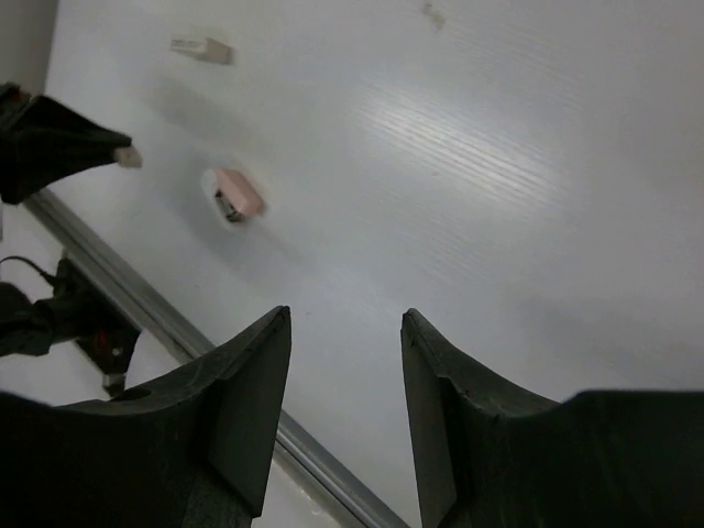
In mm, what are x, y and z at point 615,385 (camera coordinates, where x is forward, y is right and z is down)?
(287, 171, 84)

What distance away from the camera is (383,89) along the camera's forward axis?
354mm

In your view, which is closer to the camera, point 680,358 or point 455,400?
point 455,400

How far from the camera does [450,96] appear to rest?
1.071 ft

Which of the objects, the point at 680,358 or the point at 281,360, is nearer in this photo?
the point at 281,360

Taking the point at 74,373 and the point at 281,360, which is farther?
the point at 74,373

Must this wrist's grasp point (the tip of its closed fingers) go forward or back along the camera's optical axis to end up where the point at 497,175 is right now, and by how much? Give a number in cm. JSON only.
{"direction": "forward", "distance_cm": 16.5}

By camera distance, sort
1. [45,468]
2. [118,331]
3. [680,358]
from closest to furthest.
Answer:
[45,468], [680,358], [118,331]

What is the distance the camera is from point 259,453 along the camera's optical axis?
0.350 feet

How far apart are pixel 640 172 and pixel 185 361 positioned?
19.34 inches

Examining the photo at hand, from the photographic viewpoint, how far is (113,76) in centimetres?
53.8

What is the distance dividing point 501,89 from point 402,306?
182mm

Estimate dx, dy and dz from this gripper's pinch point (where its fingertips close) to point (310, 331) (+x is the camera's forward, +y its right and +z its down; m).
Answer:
(0.265, -0.043, 0.049)

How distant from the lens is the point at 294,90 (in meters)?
0.399

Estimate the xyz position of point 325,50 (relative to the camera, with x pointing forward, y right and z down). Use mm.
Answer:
(379, -32, -186)

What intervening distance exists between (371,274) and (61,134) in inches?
11.10

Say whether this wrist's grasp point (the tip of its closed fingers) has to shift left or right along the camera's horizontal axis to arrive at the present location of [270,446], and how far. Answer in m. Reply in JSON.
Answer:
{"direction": "left", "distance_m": 0.019}

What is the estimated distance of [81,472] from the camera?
0.046 metres

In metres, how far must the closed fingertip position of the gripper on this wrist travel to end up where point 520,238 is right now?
0.204

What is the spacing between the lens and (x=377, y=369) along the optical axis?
38.0 centimetres

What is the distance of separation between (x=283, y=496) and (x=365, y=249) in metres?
0.280

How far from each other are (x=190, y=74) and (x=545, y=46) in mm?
362

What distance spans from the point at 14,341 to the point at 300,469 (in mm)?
360

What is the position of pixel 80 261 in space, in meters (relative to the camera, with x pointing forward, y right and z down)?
(0.606, -0.398, 0.000)

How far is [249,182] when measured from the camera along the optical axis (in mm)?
438

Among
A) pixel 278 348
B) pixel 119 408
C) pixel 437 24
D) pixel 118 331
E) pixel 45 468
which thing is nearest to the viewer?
pixel 45 468

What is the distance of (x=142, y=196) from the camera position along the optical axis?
52.9 centimetres
